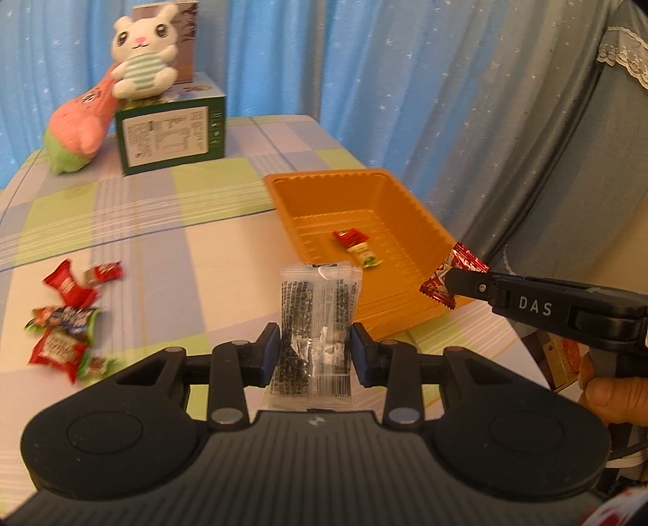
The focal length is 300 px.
(1) quick check: the striped shirt at x=142, y=61 or the spot at pixel x=299, y=323 closer to cam?
(A) the striped shirt at x=142, y=61
(B) the spot at pixel x=299, y=323
Solution: (B)
(2) Tell me the distance from the viewpoint to the pastel checked tablecloth at x=162, y=227.
(A) 181 mm
(B) 83 mm
(C) 394 mm
Solution: (C)
(3) What's the camera depth reading for the white label at x=172, y=136?
(A) 463 mm
(B) 982 mm
Solution: (A)
(4) how far between the white label at x=172, y=136 and the orange ribbed plastic tray at x=409, y=211
(A) 214 mm
(B) 419 mm
Solution: (B)
